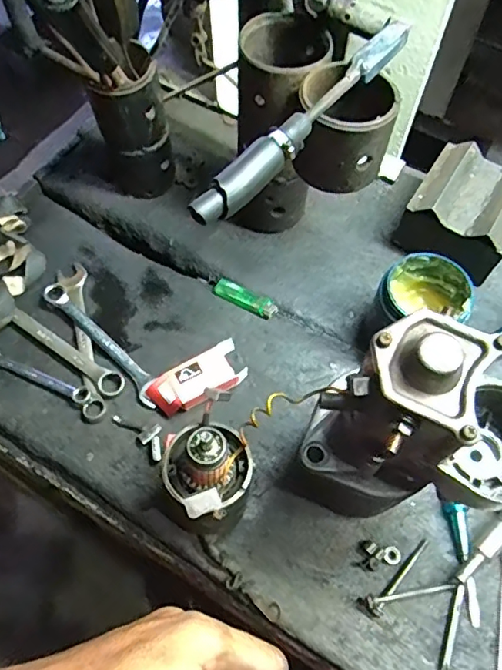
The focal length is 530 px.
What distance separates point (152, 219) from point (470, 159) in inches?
15.53

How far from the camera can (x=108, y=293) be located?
25.56 inches

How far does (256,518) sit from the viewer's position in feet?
1.73

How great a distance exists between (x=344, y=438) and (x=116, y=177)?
0.46m

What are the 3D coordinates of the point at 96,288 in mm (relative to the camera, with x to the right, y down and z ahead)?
(-191, -58, 654)

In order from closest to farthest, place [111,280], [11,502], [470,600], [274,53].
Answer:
[470,600] → [274,53] → [111,280] → [11,502]

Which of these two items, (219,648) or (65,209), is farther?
(65,209)

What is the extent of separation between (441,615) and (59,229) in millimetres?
616

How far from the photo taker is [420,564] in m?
0.50

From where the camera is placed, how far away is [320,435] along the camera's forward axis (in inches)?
16.70

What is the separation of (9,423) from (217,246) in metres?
0.32

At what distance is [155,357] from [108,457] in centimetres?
12.4

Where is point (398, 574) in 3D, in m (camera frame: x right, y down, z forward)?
(0.140, 0.227, 0.501)

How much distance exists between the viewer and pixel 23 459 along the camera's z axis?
580mm

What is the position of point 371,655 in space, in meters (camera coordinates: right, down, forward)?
(0.107, 0.284, 0.468)

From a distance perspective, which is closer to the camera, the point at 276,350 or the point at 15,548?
the point at 276,350

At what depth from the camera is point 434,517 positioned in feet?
1.73

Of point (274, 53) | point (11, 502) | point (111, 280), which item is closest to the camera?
point (274, 53)

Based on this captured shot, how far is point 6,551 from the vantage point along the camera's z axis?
1.46 m

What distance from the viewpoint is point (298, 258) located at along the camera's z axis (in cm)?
66.6

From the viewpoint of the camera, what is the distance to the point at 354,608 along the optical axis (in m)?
0.49

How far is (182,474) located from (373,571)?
21.4 cm

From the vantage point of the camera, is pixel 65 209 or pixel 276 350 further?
pixel 65 209
